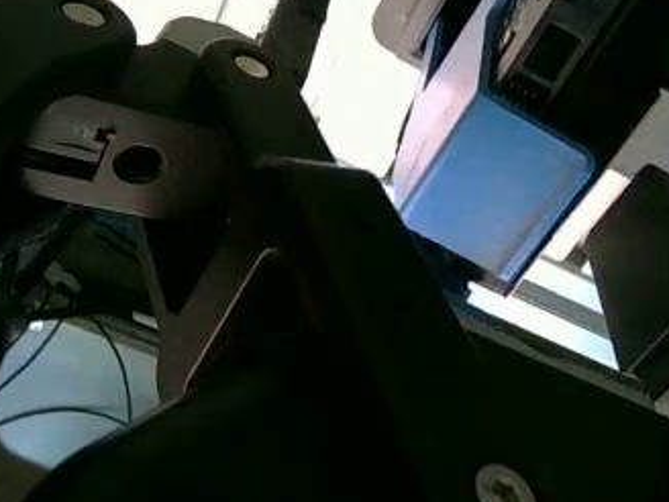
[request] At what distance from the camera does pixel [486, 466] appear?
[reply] Its depth is about 0.068 meters.
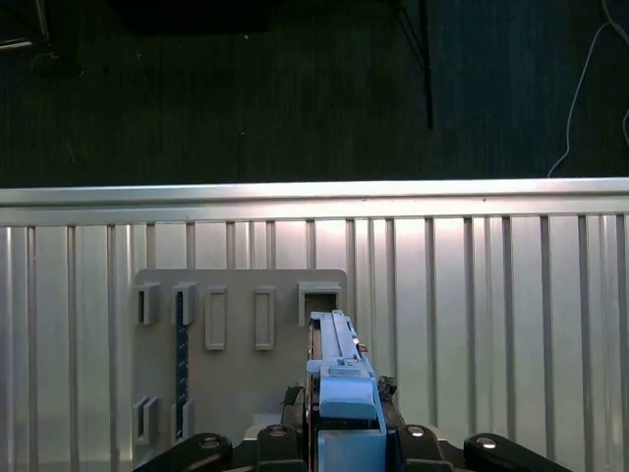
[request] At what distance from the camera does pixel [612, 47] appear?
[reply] Its depth is about 1.262 meters.
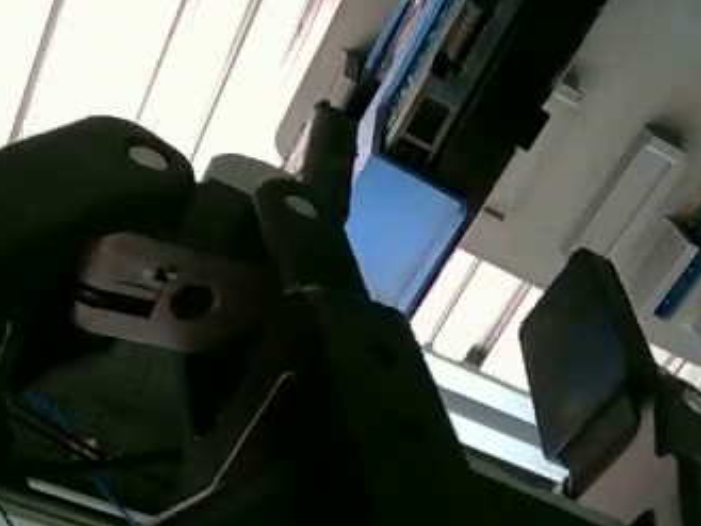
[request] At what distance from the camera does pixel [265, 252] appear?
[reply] Its depth is about 0.110 meters.
